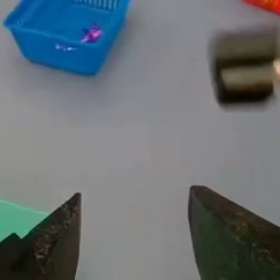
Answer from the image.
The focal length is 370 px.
How far apart are the spot at (21, 53) and the spot at (264, 195) in real space, point to point (inches)? Answer in JSON. -> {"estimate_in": 11.9}
What depth would a depth sensor at the camera report for the spot at (21, 53) (inches)? Answer in JSON. -> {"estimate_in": 16.7}
Range to the spot at (232, 57) (inches)? Answer in JSON. -> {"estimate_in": 7.4}
